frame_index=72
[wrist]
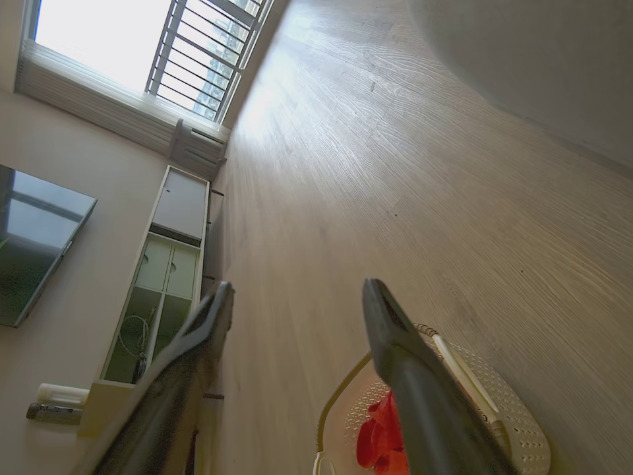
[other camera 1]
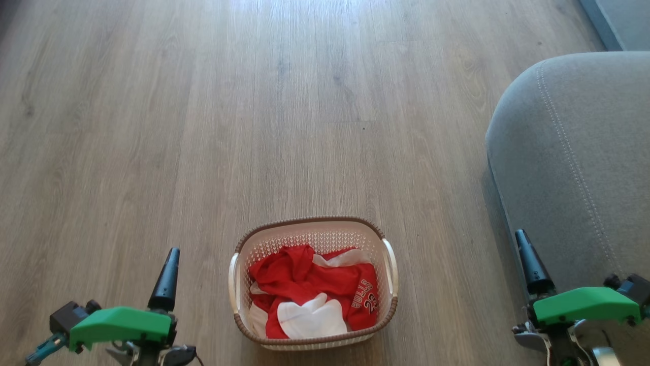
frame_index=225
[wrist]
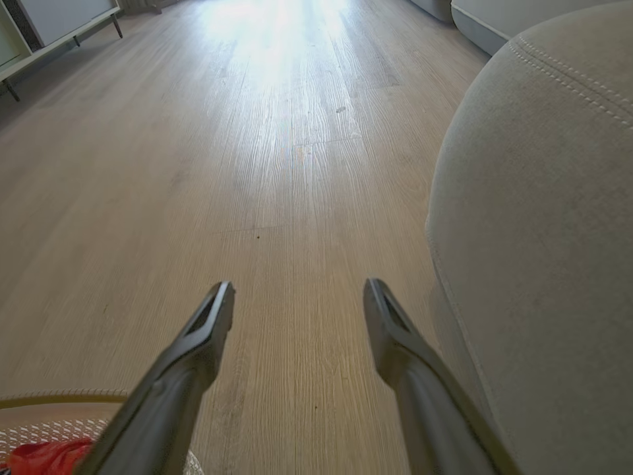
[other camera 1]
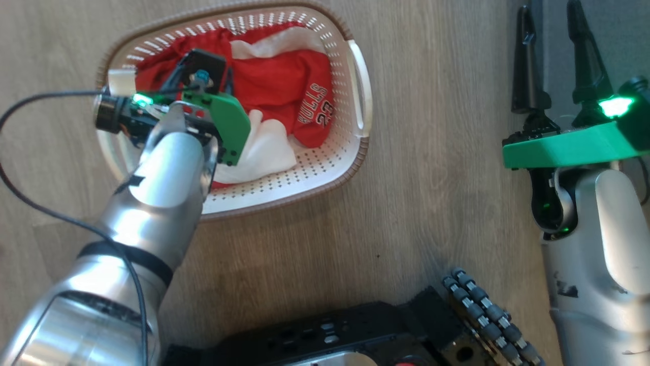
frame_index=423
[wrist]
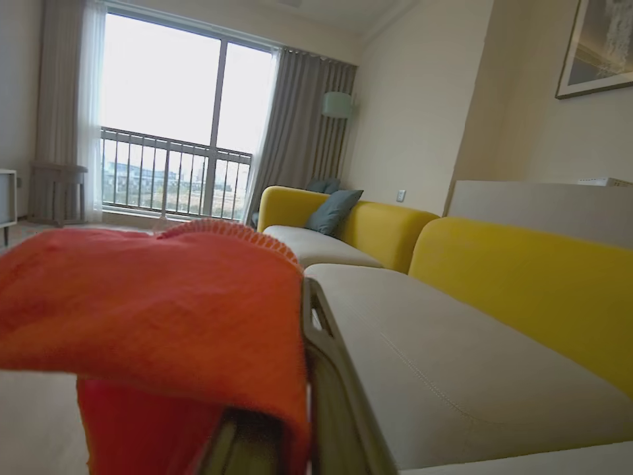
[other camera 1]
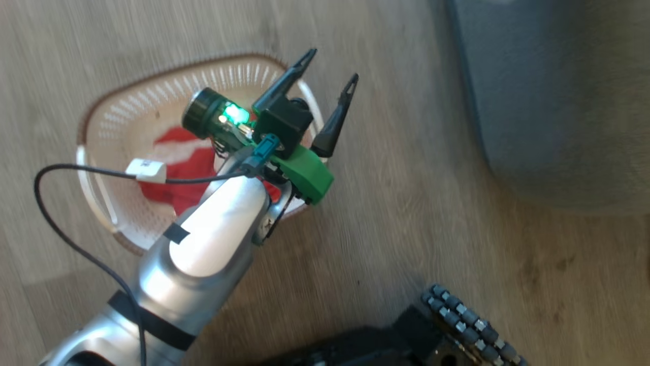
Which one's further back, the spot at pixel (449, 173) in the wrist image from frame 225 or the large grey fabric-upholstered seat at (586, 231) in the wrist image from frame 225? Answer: The spot at pixel (449, 173) in the wrist image from frame 225
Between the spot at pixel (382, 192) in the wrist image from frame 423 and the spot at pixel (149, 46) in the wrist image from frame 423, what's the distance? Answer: 116.6 inches
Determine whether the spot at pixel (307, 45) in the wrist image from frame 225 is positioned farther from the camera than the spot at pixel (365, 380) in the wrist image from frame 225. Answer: Yes
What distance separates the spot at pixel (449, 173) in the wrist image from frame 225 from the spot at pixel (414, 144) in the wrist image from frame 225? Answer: 19.2 inches
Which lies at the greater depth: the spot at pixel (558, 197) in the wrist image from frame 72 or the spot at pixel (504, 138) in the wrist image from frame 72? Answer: The spot at pixel (504, 138) in the wrist image from frame 72
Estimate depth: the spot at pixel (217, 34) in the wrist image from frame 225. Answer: 69.9 inches
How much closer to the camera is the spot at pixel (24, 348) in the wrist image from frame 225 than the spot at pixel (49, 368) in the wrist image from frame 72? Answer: 34.6 inches
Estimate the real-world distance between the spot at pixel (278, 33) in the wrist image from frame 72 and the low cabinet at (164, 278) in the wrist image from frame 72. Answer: 98.6 inches
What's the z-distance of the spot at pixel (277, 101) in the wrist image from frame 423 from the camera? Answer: 138.3 inches
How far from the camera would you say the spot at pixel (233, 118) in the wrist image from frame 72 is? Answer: 143.2 inches
